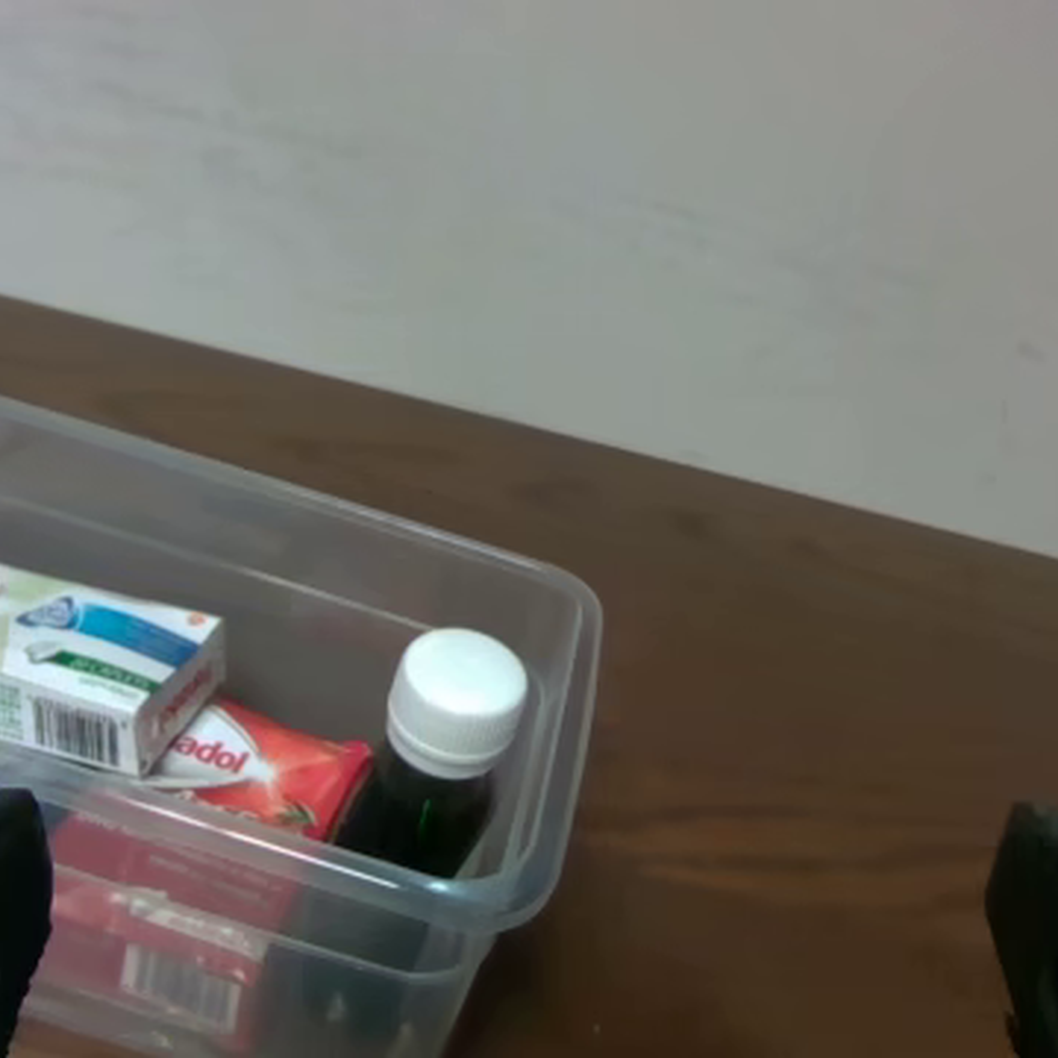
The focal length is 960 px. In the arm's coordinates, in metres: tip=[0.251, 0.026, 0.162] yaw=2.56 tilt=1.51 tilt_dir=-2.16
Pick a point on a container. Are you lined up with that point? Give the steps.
Container: at (556, 630)
Going straight down, the gripper lands: below the image
Offset right in the image: about 0.027 m
Offset up in the image: about 0.168 m
Image right, in the arm's axes = (cos(yaw), sin(yaw)) = (cos(2.56), sin(2.56)) = (-0.836, 0.549)
Image up, in the arm's axes = (-sin(yaw), cos(yaw)) = (-0.549, -0.836)
Move = offset right * image right + offset up * image up = 0.027 * (-0.836, 0.549) + 0.168 * (-0.549, -0.836) = (-0.115, -0.126) m
New position = tip + move = (0.251, 0.026) + (-0.115, -0.126) = (0.136, -0.100) m
Length of the move = sqrt((-0.115)^2 + (-0.126)^2) = 0.171 m
Lined up (within 0.02 m)? 0.171 >= 0.02, so no
